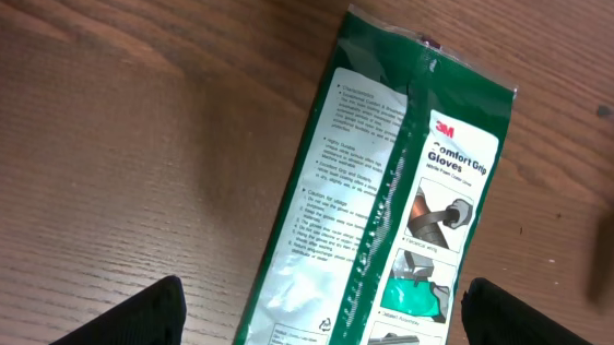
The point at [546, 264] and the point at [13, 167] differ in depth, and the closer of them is the point at [13, 167].
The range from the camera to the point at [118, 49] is 8.0 inches.
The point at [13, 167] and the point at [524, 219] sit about 12.9 inches from each other.
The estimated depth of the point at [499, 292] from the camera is 3.2 inches.
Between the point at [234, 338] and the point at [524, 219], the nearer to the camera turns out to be the point at [234, 338].
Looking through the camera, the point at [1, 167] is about 7.4 inches away.
